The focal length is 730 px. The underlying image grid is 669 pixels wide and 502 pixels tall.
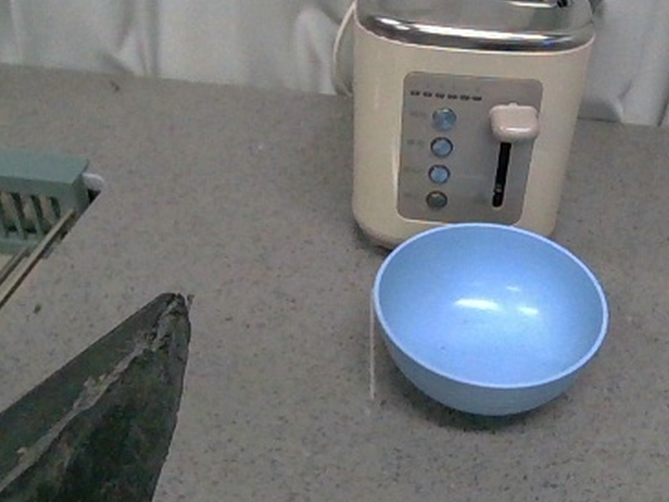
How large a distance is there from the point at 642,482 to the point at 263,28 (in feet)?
1.760

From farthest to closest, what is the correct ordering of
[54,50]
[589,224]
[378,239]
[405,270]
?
1. [54,50]
2. [589,224]
3. [378,239]
4. [405,270]

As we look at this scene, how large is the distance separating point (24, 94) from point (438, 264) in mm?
499

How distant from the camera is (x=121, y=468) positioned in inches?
3.39

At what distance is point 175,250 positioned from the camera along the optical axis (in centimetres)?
55.2

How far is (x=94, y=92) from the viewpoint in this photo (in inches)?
29.74

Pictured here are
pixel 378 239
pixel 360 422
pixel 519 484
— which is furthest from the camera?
pixel 378 239

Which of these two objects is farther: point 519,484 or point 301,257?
point 301,257

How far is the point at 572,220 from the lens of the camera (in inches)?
22.63

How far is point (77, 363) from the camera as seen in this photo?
0.086 m

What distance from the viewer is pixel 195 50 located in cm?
75.6

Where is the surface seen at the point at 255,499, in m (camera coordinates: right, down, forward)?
(-0.039, 0.125, 0.388)

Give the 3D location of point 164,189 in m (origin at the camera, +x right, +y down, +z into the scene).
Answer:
(-0.138, -0.051, 0.614)

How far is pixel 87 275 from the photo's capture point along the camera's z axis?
53.1 centimetres

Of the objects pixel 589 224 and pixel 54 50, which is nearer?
pixel 589 224

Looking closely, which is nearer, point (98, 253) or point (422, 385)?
point (422, 385)

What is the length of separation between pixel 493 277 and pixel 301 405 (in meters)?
0.150

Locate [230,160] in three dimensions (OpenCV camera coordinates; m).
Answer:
(-0.090, -0.080, 0.648)

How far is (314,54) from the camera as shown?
0.736 meters

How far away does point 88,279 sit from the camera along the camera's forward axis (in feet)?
1.736

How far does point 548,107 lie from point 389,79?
0.100 m

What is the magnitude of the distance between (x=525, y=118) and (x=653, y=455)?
0.206 meters

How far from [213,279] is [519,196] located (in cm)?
21.8
